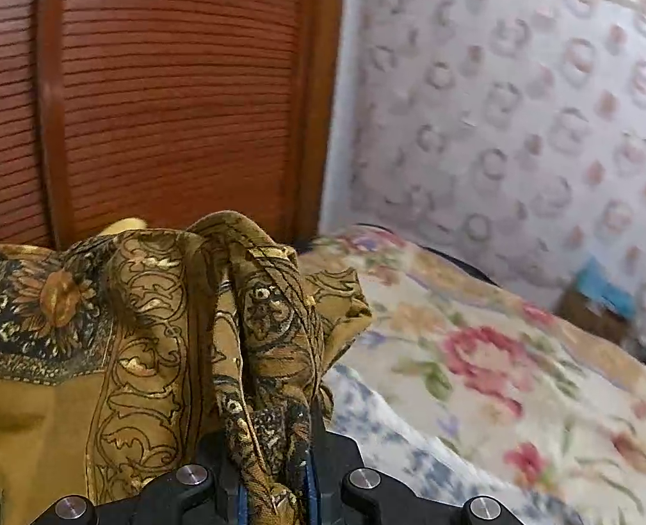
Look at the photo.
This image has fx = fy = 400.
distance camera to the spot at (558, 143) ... 144.1 centimetres
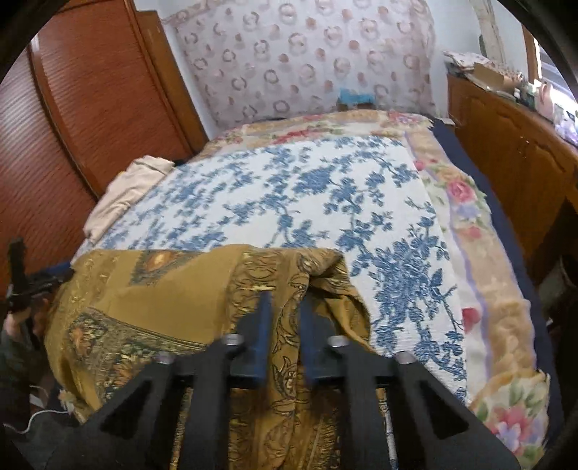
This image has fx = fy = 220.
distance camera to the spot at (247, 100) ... 181.8 centimetres
